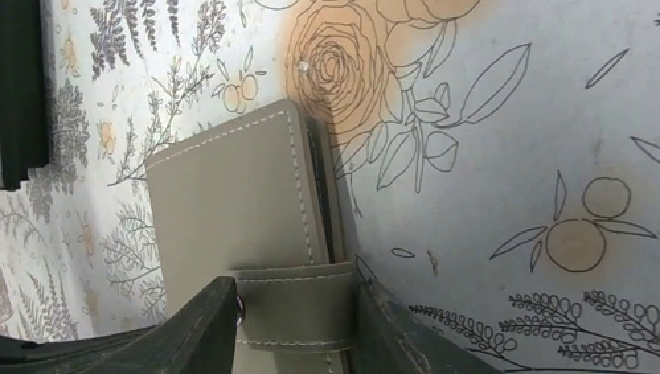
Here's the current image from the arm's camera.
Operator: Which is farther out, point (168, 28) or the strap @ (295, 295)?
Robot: point (168, 28)
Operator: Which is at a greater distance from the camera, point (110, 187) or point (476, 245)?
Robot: point (110, 187)
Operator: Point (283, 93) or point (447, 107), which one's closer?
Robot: point (447, 107)
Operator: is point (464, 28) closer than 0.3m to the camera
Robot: yes
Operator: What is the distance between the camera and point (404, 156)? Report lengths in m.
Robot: approx. 0.141m
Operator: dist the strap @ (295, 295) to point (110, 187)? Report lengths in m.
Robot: approx. 0.159m
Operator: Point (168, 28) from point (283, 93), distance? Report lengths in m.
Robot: approx. 0.073m
